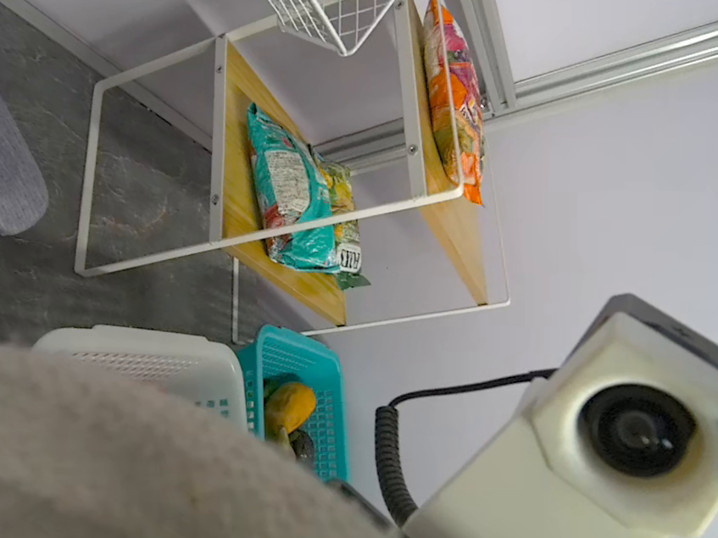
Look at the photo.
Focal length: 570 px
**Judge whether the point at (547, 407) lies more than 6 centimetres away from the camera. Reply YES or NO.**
YES

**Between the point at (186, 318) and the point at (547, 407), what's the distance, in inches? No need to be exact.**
23 inches

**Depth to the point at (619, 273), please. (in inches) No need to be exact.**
30 inches

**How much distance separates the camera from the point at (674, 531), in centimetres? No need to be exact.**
13 centimetres

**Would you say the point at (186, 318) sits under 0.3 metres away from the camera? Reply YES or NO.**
NO

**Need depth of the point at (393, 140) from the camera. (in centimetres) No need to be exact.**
87 centimetres

